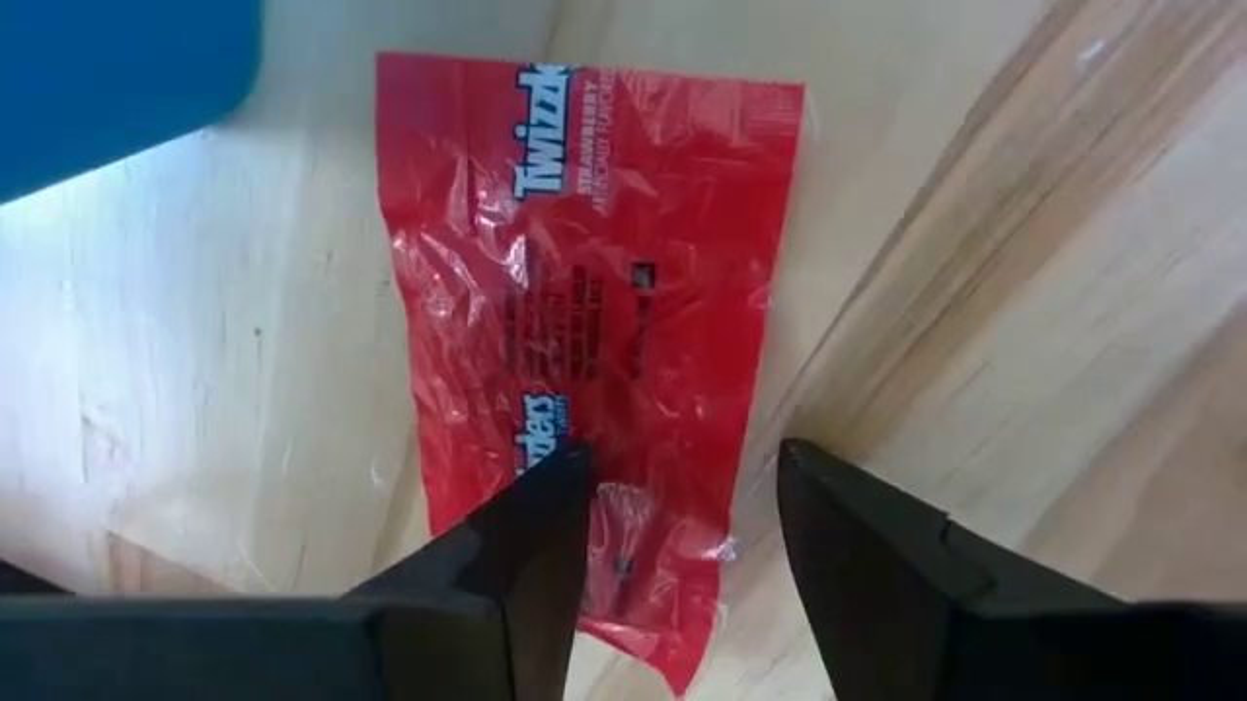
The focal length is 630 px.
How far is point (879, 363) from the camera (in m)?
0.094
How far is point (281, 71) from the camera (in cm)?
9.3
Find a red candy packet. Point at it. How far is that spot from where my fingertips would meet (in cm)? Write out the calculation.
Where the fingertips would meet: pixel (687, 466), depth ~ 11.0 cm
Red candy packet: pixel (587, 182), depth ~ 8.8 cm
Forward = object depth - fingertip depth = 8.8 - 11.0 = -2.2 cm
Right of the fingertips ~ -1.6 cm
Down from the fingertips ~ -4.3 cm
Distance = sqrt(forward**2 + right**2 + down**2) = sqrt((-2.2)**2 + (-1.6)**2 + (-4.3)**2) = 5.1 cm
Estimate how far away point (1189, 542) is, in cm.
9.7
